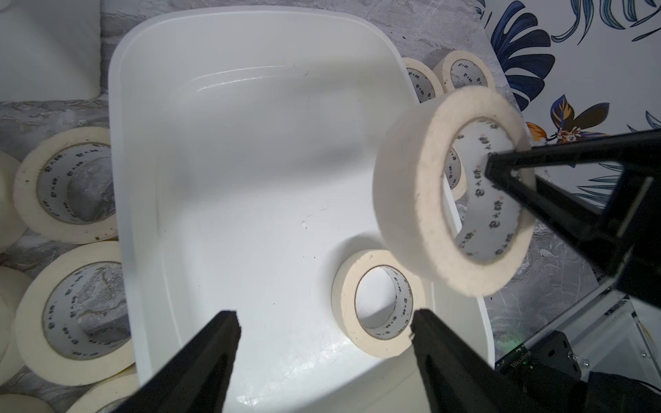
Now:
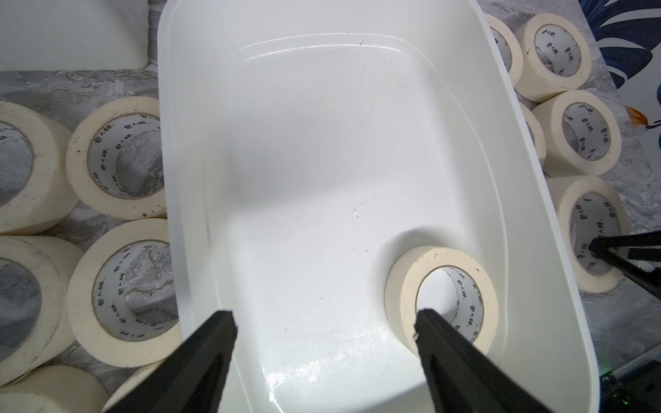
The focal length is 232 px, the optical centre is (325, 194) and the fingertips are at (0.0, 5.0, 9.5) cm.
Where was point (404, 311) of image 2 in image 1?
[344, 308]
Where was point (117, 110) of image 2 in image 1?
[68, 140]
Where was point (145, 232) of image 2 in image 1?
[98, 254]
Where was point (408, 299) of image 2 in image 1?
[348, 297]
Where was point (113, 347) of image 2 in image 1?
[65, 367]
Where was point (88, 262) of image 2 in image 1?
[38, 287]
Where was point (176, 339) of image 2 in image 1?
[129, 353]
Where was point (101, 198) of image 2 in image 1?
[51, 225]
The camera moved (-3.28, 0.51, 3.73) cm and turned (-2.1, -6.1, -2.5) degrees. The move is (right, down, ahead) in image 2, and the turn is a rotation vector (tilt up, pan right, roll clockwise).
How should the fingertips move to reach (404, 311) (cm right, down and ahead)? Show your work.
In image 1: (344, 308)
Lens distortion: small
Corrected for the turn = (344, 308) rotated by (2.1, 6.1, 2.5) degrees = (364, 300)
Shift in x = 364 - 404 = -40 px
Pixels from centre = 364 - 325 = 39 px
Depth = (focal length * move right - pixels from centre * move ahead) / shift = (232 * (-3.28) - 39 * 3.73) / (-40) = (-760.96 - 145.47) / (-40) = -906.43 / (-40) = 22.7 cm
Right of the camera ≈ 7.7 cm
Down from the camera ≈ 10.8 cm
From the fingertips = (right, down, depth) - fingertips = (7.7, 10.8, 22.7) - (0.0, 5.0, 9.5) = (7.7, 5.8, 13.2) cm
Would the fingertips close on that exact spot? no
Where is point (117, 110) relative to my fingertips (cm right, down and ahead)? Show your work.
In image 1: (68, 140)
Lens distortion: small
Corrected for the turn = (68, 140) rotated by (2.1, 6.1, 2.5) degrees = (118, 127)
Shift in y = 127 - 110 = 17 px
Pixels from centre = 127 - 194 = -67 px
Depth = (focal length * move down - pixels from centre * move ahead) / shift = (232 * 0.51 - (-67) * 3.73) / 17 = (118.32 - (-249.91)) / 17 = 368.23 / 17 = 21.7 cm
Right of the camera ≈ -19.5 cm
Down from the camera ≈ -7.3 cm
From the fingertips = (right, down, depth) - fingertips = (-19.5, -7.3, 21.7) - (0.0, 5.0, 9.5) = (-19.5, -12.3, 12.2) cm
Would the fingertips close on that exact spot? no
